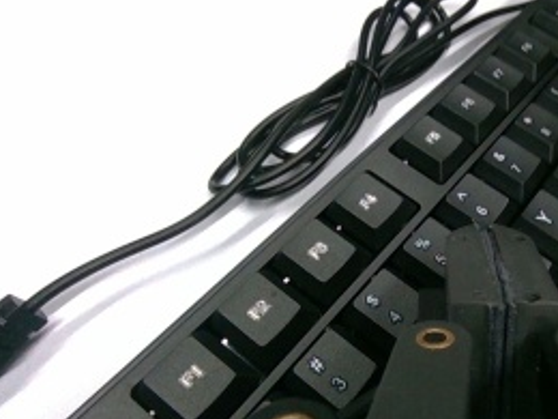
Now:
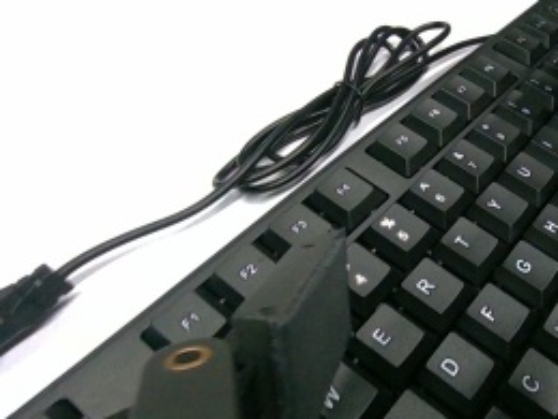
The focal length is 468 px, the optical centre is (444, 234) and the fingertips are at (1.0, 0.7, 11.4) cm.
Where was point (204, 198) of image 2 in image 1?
[202, 208]
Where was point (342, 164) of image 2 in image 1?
[363, 167]
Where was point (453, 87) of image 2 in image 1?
[488, 70]
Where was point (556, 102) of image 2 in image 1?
out of view
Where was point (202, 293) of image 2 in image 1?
[204, 338]
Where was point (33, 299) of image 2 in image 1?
out of view
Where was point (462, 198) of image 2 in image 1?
[506, 210]
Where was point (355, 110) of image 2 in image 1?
[372, 95]
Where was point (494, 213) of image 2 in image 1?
[545, 229]
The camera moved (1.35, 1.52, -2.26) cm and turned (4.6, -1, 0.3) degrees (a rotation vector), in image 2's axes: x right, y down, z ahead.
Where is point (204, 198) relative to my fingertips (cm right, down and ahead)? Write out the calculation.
In image 1: (202, 208)
Lens distortion: small
With the camera's turn undone = (202, 208) rotated by (-4.6, 1, -0.3) degrees = (212, 247)
Shift in y = 247 - 198 = 49 px
Pixels from centre = 247 - 234 = 13 px
Depth = (focal length * move down - pixels from centre * move ahead) / shift = (468 * 1.52 - 13 * (-2.26)) / 49 = (711.36 - (-29.38)) / 49 = 740.74 / 49 = 15.1 cm
Right of the camera = (x - centre x) * depth / focal length = (204 - 444) * 15.1 / 468 = -7.7 cm
Down from the camera = (y - centre y) * depth / focal length = (198 - 234) * 15.1 / 468 = -1.2 cm
Offset = (right, down, depth) - fingertips = (-7.7, -1.2, 15.1) - (1.0, 0.7, 11.4) = (-8.7, -1.9, 3.7) cm
Between the fingers? no
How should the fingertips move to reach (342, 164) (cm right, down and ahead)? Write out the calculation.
In image 1: (363, 167)
Lens distortion: small
With the camera's turn undone = (363, 167) rotated by (-4.6, 1, -0.3) degrees = (372, 206)
Shift in y = 206 - 164 = 42 px
Pixels from centre = 206 - 234 = -28 px
Depth = (focal length * move down - pixels from centre * move ahead) / shift = (468 * 1.52 - (-28) * (-2.26)) / 42 = (711.36 - 63.28) / 42 = 648.08 / 42 = 15.4 cm
Right of the camera = (x - centre x) * depth / focal length = (342 - 444) * 15.4 / 468 = -3.4 cm
Down from the camera = (y - centre y) * depth / focal length = (164 - 234) * 15.4 / 468 = -2.3 cm
Offset = (right, down, depth) - fingertips = (-3.4, -2.3, 15.4) - (1.0, 0.7, 11.4) = (-4.4, -3.0, 4.0) cm
Between the fingers? no
